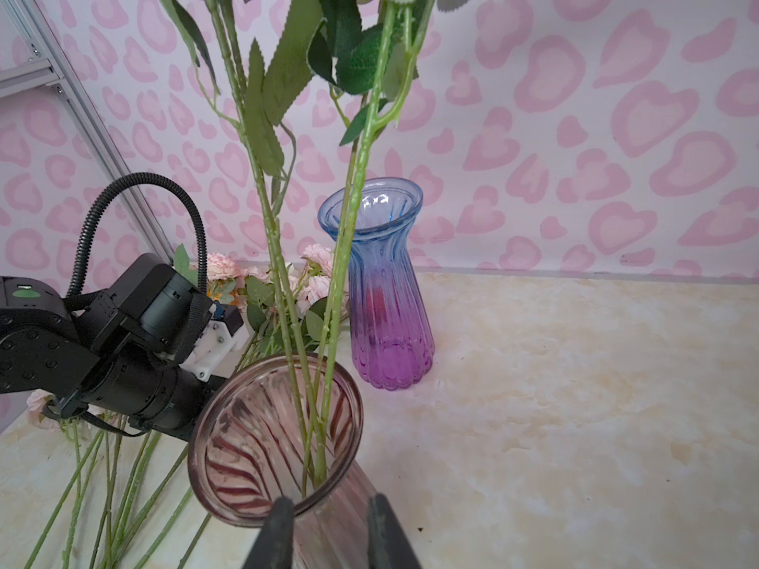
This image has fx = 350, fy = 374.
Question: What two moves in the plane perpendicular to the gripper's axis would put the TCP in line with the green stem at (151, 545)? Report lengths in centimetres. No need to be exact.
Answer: left by 19 cm, down by 29 cm

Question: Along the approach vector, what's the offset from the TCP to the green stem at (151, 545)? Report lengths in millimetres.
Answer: approx. 172 mm

